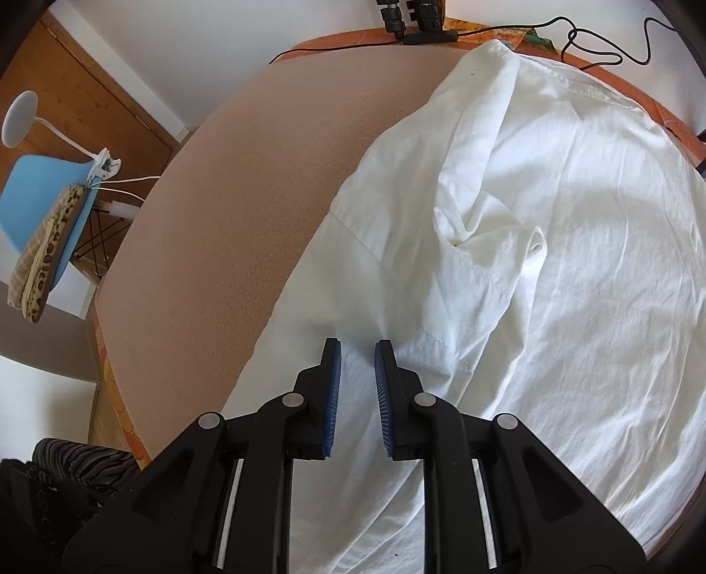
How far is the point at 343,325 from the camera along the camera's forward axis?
0.125 meters

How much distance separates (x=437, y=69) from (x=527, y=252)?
0.220m

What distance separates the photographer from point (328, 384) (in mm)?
87

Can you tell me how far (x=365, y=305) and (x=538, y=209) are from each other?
0.105m

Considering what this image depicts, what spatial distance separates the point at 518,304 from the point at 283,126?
0.830 ft

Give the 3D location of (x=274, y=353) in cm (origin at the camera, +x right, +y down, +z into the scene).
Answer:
(-4.4, 4.0, 13.6)

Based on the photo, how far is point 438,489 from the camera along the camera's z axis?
0.153 ft

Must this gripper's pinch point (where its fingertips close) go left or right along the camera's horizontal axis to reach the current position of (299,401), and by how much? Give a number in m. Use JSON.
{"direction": "left", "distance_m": 0.019}

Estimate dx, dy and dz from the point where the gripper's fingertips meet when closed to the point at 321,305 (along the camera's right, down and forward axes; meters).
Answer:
(-0.019, -0.024, 0.003)

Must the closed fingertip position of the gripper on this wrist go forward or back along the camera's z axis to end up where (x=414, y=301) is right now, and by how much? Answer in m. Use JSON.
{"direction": "back", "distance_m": 0.023}

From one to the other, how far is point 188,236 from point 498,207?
0.816ft

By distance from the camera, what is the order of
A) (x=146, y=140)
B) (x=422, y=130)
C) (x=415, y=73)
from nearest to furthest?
(x=422, y=130) → (x=415, y=73) → (x=146, y=140)

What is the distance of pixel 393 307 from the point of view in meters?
0.113

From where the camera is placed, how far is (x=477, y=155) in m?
0.111

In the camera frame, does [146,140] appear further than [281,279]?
Yes

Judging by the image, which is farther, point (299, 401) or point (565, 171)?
point (565, 171)

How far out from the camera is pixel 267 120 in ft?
0.823

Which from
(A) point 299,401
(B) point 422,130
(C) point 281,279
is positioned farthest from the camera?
(C) point 281,279

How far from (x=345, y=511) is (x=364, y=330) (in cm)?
9.5

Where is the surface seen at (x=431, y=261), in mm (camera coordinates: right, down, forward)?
(29, -7, 103)

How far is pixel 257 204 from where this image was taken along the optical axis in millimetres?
197

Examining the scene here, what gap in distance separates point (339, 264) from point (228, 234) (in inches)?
4.60

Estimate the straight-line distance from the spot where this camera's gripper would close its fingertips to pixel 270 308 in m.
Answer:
0.063

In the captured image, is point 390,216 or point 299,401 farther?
point 390,216

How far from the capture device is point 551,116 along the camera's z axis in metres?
0.108

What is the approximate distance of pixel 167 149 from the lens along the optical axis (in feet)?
3.793

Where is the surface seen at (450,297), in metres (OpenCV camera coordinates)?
(0.035, 0.007, 0.098)
